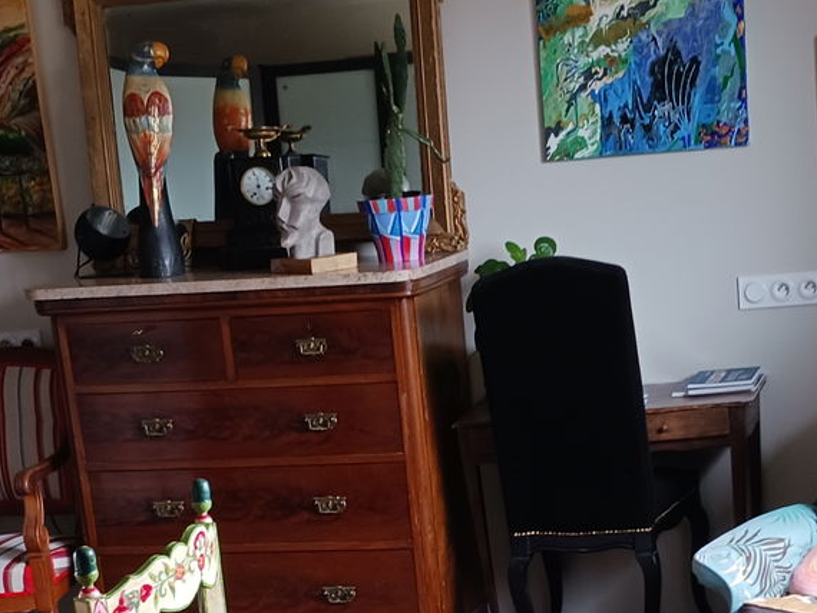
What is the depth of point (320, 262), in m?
4.538
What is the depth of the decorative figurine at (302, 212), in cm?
449.4
